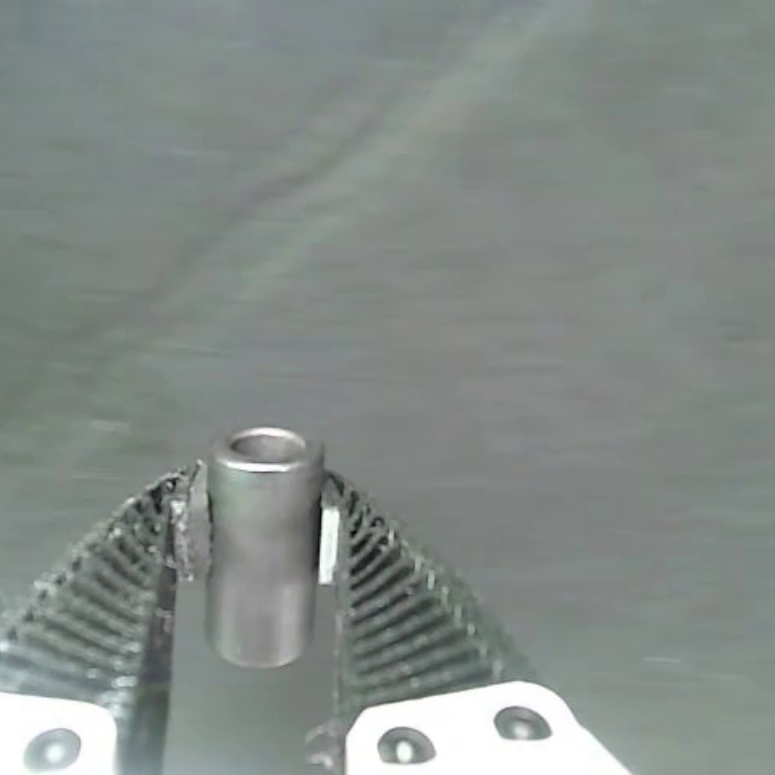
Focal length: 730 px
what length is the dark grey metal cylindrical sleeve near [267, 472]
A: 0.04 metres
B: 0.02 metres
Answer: A: 0.04 metres
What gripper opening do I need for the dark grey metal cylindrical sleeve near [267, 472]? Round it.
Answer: 0.02 metres
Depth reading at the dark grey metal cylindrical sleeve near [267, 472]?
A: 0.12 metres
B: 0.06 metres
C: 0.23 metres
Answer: A: 0.12 metres
